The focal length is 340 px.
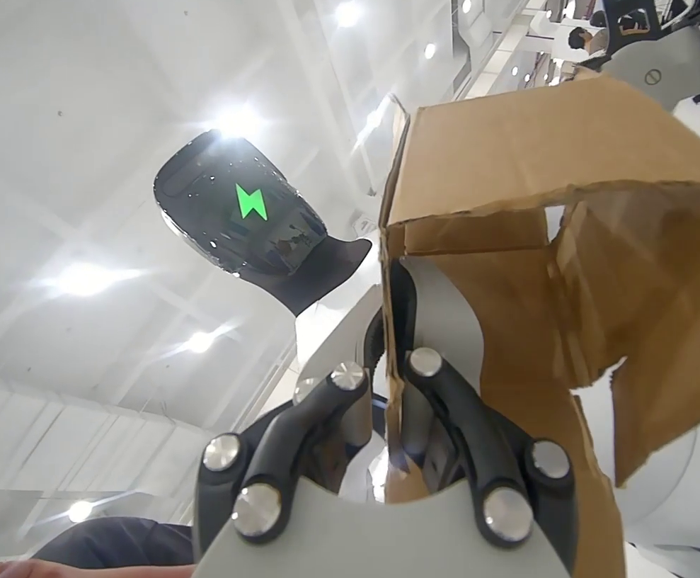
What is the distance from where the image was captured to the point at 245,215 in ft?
1.463

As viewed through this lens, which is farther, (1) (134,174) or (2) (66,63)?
(1) (134,174)

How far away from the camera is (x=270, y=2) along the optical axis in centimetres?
317.8

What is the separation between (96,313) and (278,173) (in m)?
3.953

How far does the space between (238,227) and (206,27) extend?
11.863ft

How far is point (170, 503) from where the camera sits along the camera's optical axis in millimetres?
4976

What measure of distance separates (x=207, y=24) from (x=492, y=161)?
396.5 cm

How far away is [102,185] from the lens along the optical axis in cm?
311.3

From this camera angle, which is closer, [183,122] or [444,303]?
[444,303]

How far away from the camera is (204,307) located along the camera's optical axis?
13.530 ft

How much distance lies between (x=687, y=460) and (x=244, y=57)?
410.2 centimetres

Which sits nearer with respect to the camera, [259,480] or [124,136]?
[259,480]

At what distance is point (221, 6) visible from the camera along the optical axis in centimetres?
299.2

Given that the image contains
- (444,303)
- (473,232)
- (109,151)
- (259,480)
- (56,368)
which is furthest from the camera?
(56,368)

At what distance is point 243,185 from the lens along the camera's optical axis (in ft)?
1.481

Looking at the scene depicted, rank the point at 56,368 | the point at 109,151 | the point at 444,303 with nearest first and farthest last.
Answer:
the point at 444,303, the point at 109,151, the point at 56,368

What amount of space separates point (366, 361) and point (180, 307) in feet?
14.176

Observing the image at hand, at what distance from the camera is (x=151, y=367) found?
161.28 inches

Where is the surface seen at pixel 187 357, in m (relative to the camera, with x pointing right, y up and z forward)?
(-1.949, -0.839, 4.289)

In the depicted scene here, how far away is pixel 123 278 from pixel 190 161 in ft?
12.165

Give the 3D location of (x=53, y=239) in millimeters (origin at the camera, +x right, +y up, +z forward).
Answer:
(-2625, 436, 3070)

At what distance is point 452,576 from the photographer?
0.162 ft

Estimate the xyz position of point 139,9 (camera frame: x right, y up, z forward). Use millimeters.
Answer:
(-1713, 2261, 2667)
